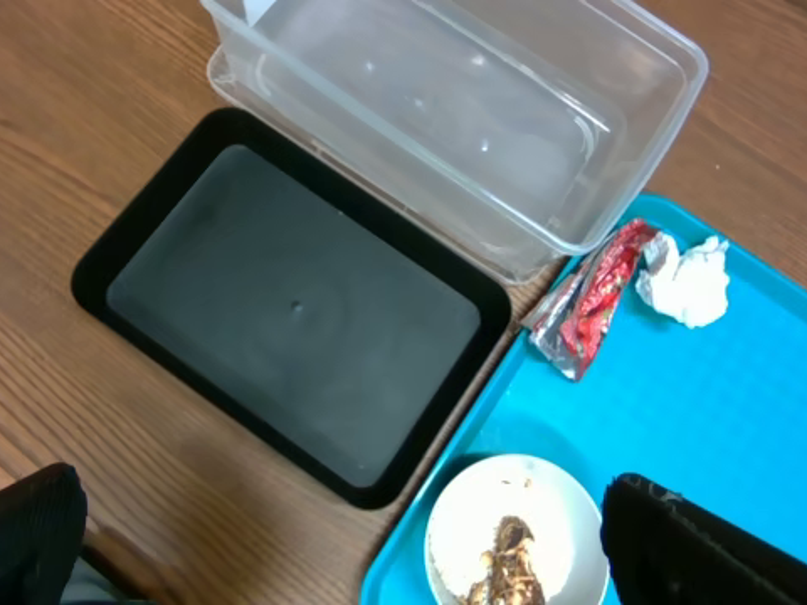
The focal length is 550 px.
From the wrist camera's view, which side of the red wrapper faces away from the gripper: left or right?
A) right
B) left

A)

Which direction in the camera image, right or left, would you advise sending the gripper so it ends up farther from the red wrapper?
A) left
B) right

A)

